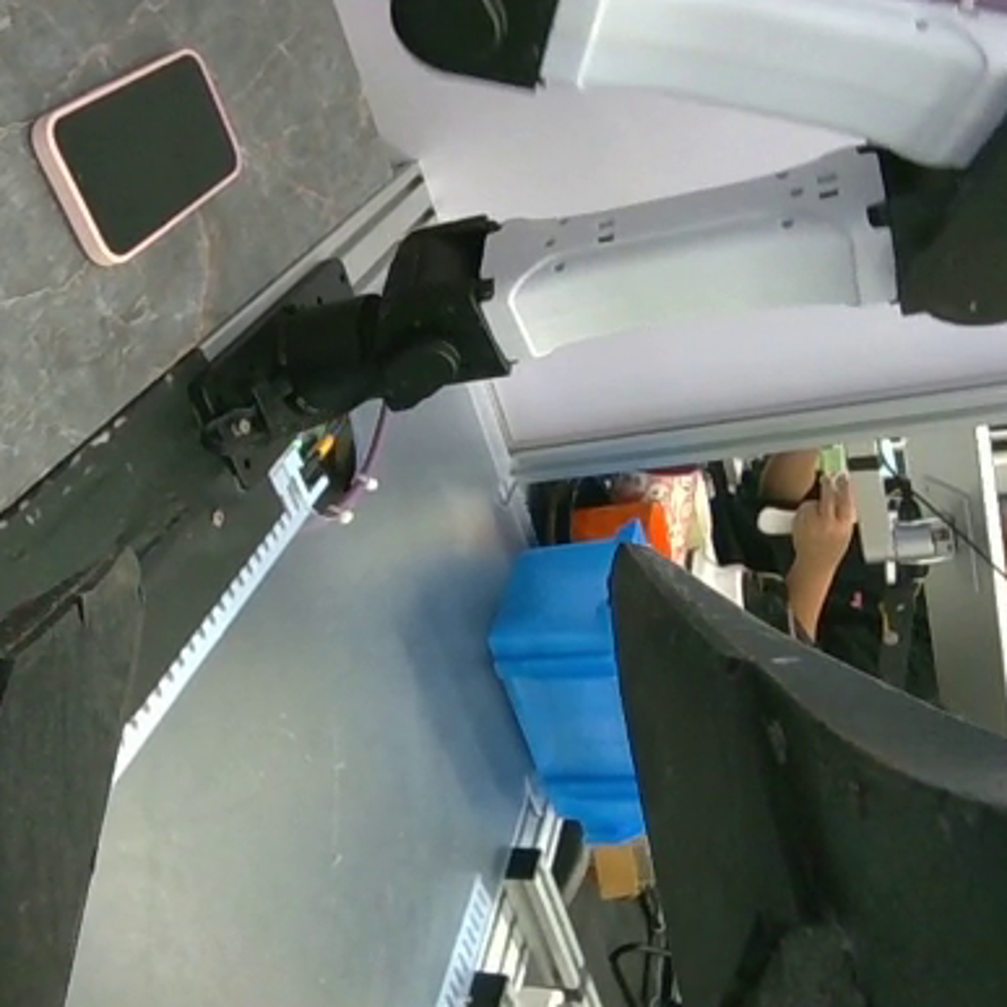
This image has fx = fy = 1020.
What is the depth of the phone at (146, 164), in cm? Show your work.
True size ≈ 7.6 cm
Opposite edges: (108, 83), (175, 224)
Size in the image = √((175 − 108)² + (224 − 83)²) = 156 px
Depth = focal length × true size / size in the image = 1020 × 7.6 / 156 = 49.7 cm
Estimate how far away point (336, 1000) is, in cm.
57.6
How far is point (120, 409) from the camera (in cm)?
49.1
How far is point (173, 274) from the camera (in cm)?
54.3
